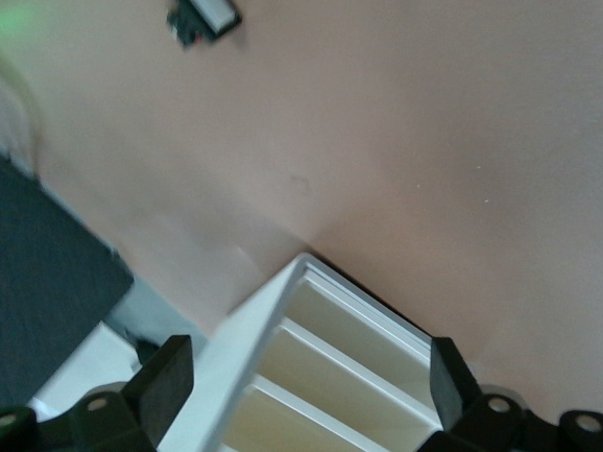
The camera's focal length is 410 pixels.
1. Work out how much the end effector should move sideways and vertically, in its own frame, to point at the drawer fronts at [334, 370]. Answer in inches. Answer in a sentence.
To line the gripper up with the drawer fronts at [334, 370] in its own frame, it should move 0.3 in right and 5.9 in down.
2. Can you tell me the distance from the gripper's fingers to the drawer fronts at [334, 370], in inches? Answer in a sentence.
The gap from the gripper tips to the drawer fronts at [334, 370] is around 12.7 in.
